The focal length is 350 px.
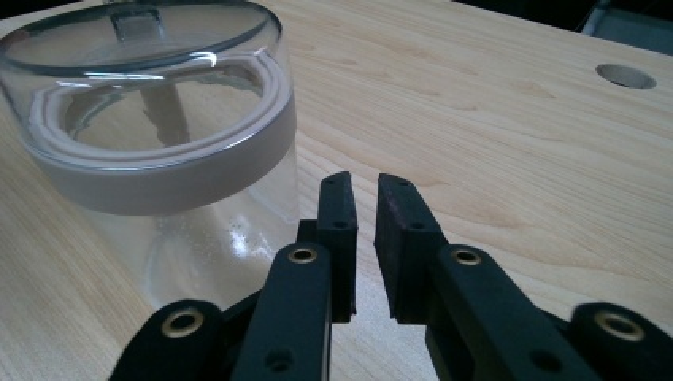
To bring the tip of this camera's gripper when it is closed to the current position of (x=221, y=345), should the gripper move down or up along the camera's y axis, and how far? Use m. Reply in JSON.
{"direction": "down", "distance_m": 0.020}

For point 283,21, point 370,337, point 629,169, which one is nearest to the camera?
point 370,337

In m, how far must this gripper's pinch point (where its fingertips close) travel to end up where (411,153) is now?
0.131

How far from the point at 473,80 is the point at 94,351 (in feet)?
1.057

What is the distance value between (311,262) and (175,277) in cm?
11.9

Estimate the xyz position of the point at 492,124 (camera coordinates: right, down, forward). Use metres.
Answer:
(0.118, -0.050, 0.259)

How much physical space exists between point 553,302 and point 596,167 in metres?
0.121

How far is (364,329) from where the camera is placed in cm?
14.9

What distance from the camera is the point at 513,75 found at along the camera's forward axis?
315 mm

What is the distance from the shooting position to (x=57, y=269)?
164mm

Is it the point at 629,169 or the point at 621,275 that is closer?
the point at 621,275

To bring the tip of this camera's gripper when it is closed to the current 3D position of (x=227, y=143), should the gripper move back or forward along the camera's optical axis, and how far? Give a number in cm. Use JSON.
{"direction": "back", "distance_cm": 2.3}

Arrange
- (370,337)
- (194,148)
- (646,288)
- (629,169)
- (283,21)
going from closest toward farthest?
(194,148), (370,337), (646,288), (629,169), (283,21)

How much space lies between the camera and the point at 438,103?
0.277m

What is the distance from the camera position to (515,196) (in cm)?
20.8

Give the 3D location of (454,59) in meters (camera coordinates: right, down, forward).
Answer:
(0.115, -0.127, 0.334)

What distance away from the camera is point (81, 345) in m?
0.140

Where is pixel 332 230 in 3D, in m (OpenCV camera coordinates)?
(-0.001, 0.009, 0.078)

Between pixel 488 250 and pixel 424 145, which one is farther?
pixel 424 145

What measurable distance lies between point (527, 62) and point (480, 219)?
0.227 m

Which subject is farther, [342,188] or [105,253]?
[105,253]

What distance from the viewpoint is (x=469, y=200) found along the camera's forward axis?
20.4cm

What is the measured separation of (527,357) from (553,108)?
291 mm

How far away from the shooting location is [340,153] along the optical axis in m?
0.230

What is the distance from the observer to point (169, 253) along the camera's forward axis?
0.172m

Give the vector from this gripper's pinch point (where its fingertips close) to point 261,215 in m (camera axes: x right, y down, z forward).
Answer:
(-0.050, 0.007, 0.079)

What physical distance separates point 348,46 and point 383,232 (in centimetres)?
29.9
